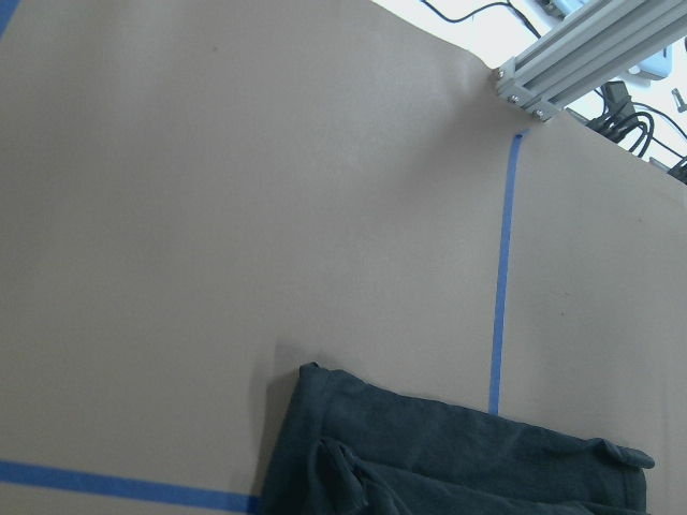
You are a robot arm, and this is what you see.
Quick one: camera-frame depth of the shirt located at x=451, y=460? approximately 0.39 m
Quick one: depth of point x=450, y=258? approximately 0.46 m
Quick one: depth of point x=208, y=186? approximately 0.40 m
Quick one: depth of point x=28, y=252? approximately 0.34 m
